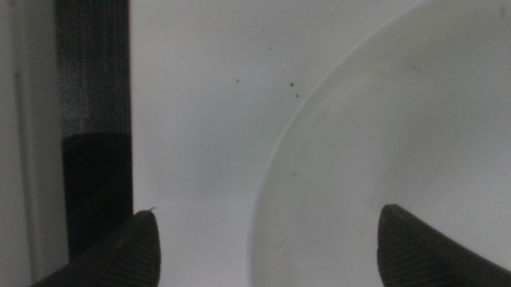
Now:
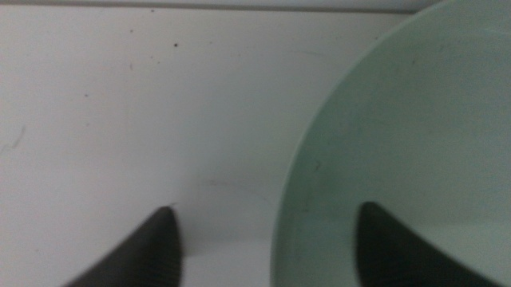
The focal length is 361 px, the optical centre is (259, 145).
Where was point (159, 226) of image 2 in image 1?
on the gripper
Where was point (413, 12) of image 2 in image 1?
out of view
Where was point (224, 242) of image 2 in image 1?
out of view
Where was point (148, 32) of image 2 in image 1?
out of view
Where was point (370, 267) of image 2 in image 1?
on the gripper
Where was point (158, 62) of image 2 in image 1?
out of view
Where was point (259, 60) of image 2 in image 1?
out of view
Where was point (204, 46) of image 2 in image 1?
out of view
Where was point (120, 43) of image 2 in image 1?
out of view
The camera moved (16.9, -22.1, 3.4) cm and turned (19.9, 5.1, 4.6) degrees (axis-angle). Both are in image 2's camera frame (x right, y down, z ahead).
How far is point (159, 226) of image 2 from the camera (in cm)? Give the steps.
Match in image 1: it moves with the camera, so can't triangulate
Estimated depth ≈ 10.2 cm
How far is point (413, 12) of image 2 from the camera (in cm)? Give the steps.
Match in image 1: out of view, so can't triangulate
Estimated depth ≈ 14.8 cm
